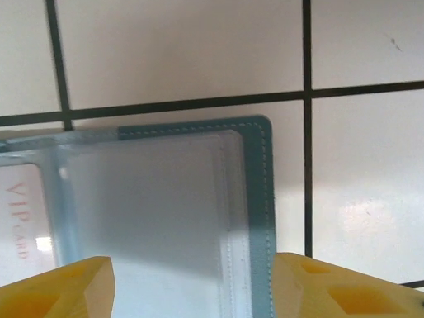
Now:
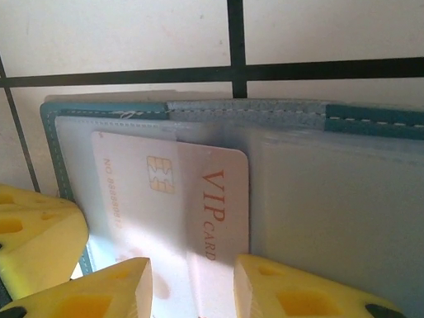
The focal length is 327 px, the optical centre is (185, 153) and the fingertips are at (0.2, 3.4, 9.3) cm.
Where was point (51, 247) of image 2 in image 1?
out of view
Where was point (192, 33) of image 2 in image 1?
[28, 89]
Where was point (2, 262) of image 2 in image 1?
out of view
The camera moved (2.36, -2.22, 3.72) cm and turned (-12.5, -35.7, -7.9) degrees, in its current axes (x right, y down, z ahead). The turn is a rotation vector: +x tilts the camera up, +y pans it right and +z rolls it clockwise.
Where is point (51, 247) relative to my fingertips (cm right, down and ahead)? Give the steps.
Same point in image 1: out of view, so can't triangulate
Depth by eye ~ 10.7 cm
Right of the camera = (x - centre x) * depth / focal length = (51 - 185) * 10.7 / 327 = -4.4 cm
Down from the camera = (y - centre y) * depth / focal length = (247 - 153) * 10.7 / 327 = 3.1 cm
Offset = (right, down, depth) - fingertips = (-4.4, 3.1, 10.7) - (0.2, 3.4, 9.3) = (-4.6, -0.3, 1.4) cm
Between the fingers? maybe
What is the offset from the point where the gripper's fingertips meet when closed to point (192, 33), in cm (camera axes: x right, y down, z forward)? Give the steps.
Same point in image 1: (28, 89)
Lens distortion: small
Corrected for the turn = (28, 89) rotated by (12.5, 35.7, 7.9) degrees = (255, 10)
Parallax in x = 255 - 192 = 63 px
Pixels from centre = 255 - 185 = 70 px
Depth = (focal length * move right - pixels from centre * move ahead) / parallax = (327 * 2.36 - 70 * 3.72) / 63 = (771.72 - 260.4) / 63 = 511.32 / 63 = 8.1 cm
Right of the camera = (x - centre x) * depth / focal length = (192 - 185) * 8.1 / 327 = 0.2 cm
Down from the camera = (y - centre y) * depth / focal length = (33 - 153) * 8.1 / 327 = -3.0 cm
Offset = (right, down, depth) - fingertips = (0.2, -3.0, 8.1) - (0.2, 3.4, 9.3) = (0.0, -6.4, -1.2) cm
Between the fingers? no
